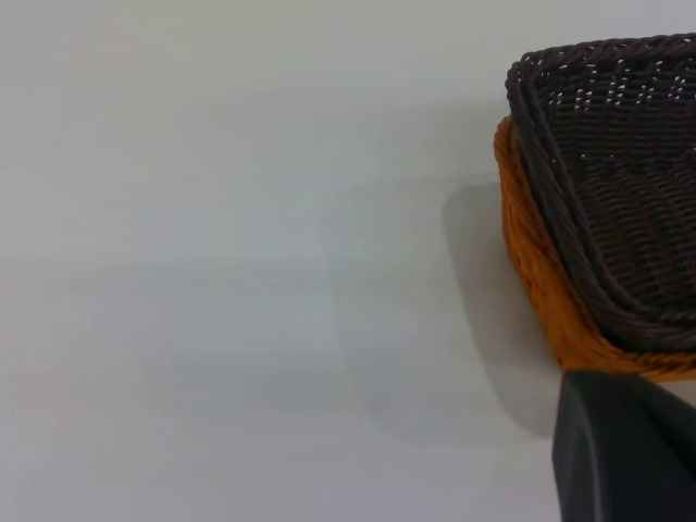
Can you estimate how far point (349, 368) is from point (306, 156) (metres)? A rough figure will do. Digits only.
0.19

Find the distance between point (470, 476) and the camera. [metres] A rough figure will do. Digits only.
0.41

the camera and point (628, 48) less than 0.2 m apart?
No

